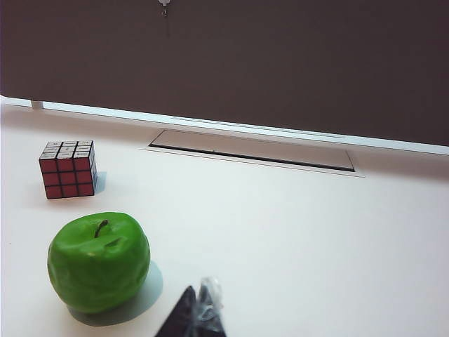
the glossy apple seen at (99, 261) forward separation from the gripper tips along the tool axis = 10.3 centimetres
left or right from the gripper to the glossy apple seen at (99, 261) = Left
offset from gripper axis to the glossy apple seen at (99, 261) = 9.0 centimetres to the left / 10.3 centimetres down
